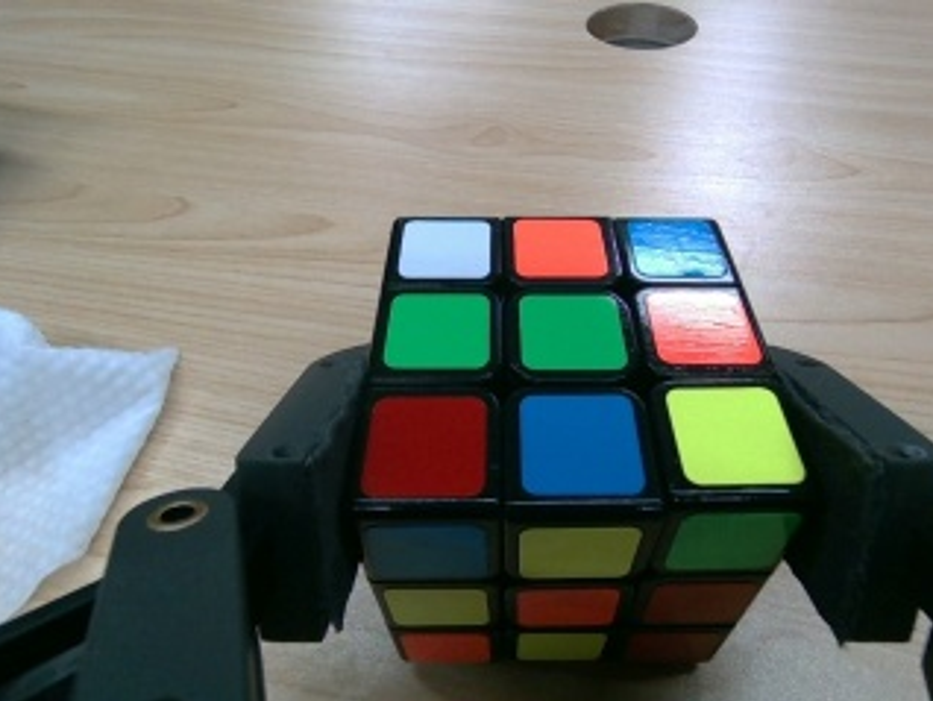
Prompt: I'm wondering whether the cube at (576,441) is less wide than 3 centimeters. Format: JSON
Response: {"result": false}

